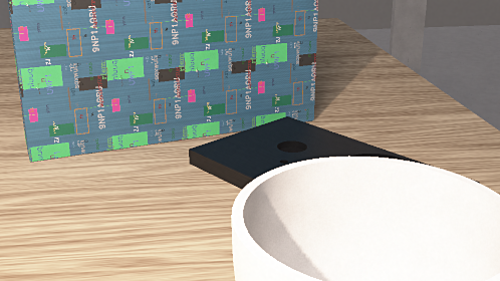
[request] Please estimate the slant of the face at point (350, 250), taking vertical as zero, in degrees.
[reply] ~14 deg.
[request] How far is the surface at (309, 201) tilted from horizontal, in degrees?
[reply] ~87 deg.
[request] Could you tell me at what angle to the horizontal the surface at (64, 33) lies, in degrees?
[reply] ~90 deg.
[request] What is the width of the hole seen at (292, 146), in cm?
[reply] ~2.3 cm.
